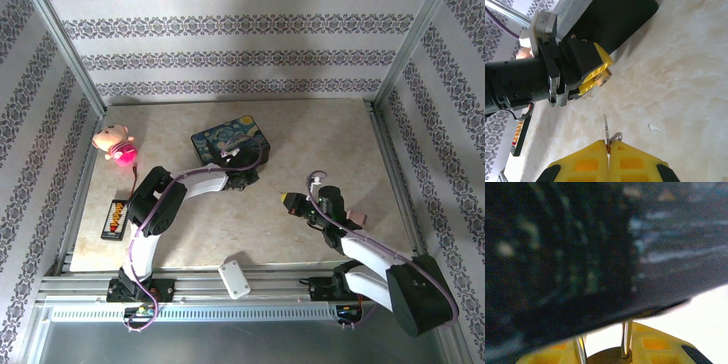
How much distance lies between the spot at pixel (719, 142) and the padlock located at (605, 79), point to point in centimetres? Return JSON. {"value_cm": 16}
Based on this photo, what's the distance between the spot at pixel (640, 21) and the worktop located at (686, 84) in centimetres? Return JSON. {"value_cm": 13}
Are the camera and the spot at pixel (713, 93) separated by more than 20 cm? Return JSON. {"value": false}
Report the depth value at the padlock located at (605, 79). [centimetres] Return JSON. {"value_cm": 23}
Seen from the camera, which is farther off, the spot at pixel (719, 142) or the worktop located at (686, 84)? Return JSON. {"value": "worktop located at (686, 84)"}
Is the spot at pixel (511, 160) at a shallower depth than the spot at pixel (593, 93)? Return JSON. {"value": false}
